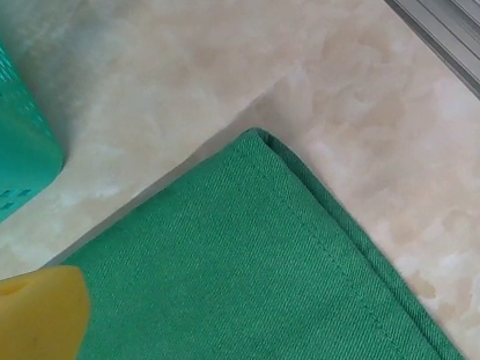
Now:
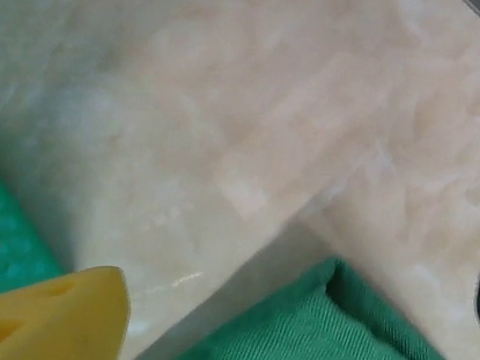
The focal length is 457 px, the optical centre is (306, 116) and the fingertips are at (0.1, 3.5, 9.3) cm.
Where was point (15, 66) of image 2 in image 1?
[49, 14]
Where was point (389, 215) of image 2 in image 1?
[301, 109]
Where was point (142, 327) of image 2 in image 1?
[115, 192]
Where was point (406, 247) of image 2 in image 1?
[312, 129]
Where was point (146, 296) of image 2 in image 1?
[120, 170]
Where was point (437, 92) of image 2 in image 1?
[339, 30]
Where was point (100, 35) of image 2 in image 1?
out of view
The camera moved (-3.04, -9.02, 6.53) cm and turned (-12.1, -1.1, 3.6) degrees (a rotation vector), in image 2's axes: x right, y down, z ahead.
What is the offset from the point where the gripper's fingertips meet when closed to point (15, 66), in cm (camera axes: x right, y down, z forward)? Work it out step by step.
Same point in image 1: (49, 14)
Lens distortion: small
Corrected for the turn = (49, 14) rotated by (12.1, 1.1, -3.6) degrees = (34, -74)
Parallax in y = -74 - 66 = -140 px
Pixels from centre = -74 - 116 = -190 px
Depth = (focal length * move down - pixels from centre * move ahead) / parallax = (457 * (-9.02) - (-190) * 6.53) / (-140) = (-4122.14 - (-1240.7)) / (-140) = -2881.44 / (-140) = 20.6 cm
Right of the camera ≈ -13.3 cm
Down from the camera ≈ -2.3 cm
From the fingertips = (right, down, depth) - fingertips = (-13.3, -2.3, 20.6) - (0.1, 3.5, 9.3) = (-13.4, -5.8, 11.3) cm
Between the fingers? no
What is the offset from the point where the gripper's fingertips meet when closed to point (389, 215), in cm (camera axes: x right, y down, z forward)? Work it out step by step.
Same point in image 1: (301, 109)
Lens distortion: small
Corrected for the turn = (301, 109) rotated by (12.1, 1.1, -3.6) degrees = (306, 11)
Parallax in y = 11 - 215 = -204 px
Pixels from centre = 11 - 116 = -105 px
Depth = (focal length * move down - pixels from centre * move ahead) / parallax = (457 * (-9.02) - (-105) * 6.53) / (-204) = (-4122.14 - (-685.65)) / (-204) = -3436.49 / (-204) = 16.8 cm
Right of the camera = (x - centre x) * depth / focal length = (389 - 306) * 16.8 / 457 = 3.1 cm
Down from the camera = (y - centre y) * depth / focal length = (215 - 116) * 16.8 / 457 = 3.6 cm
From the fingertips = (right, down, depth) - fingertips = (3.1, 3.6, 16.8) - (0.1, 3.5, 9.3) = (3.0, 0.1, 7.5) cm
Between the fingers? no
